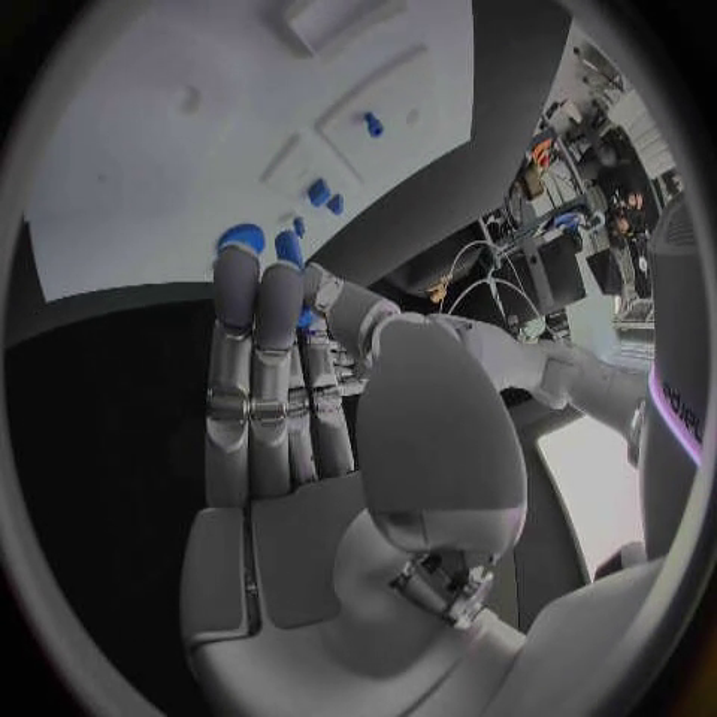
- The spot at pixel 439,212 vs the spot at pixel 211,203, which is nearer the lens? Tell me briefly.
- Going with the spot at pixel 211,203.
- Which object lies further away from the lens, the spot at pixel 438,271 or the spot at pixel 179,314? Answer in a sentence.
- My answer is the spot at pixel 438,271.
- Which one's nearer, the spot at pixel 398,188 or the spot at pixel 366,224? Answer in a sentence.
- That's the spot at pixel 398,188.
- How far is the spot at pixel 265,145 from where the picture was taken (cm)? Tell me briefly.
- About 12.3 centimeters from the camera.
- Estimate, in the real 3D scene, the distance from the spot at pixel 439,212 to the spot at pixel 179,314. Report lengths in cm. Answer in a sentence.
- I'd say 53.6 centimeters.
